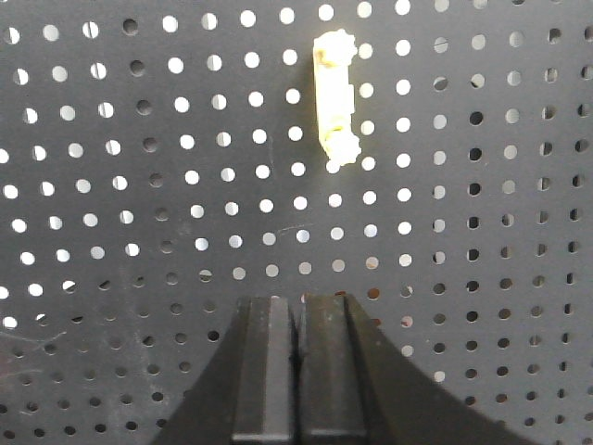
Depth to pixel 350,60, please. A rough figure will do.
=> approx. 0.20m
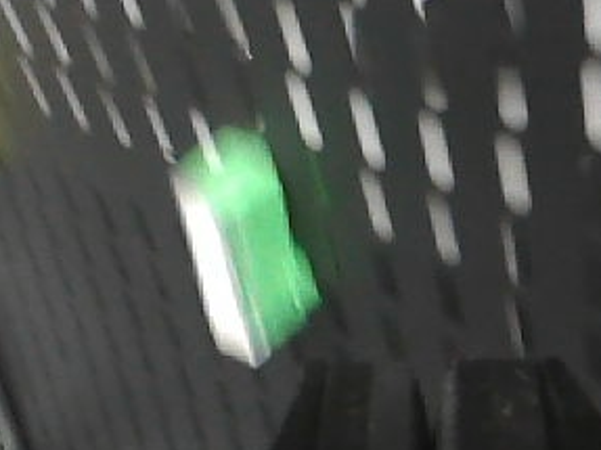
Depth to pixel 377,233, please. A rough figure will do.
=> approx. 0.22m
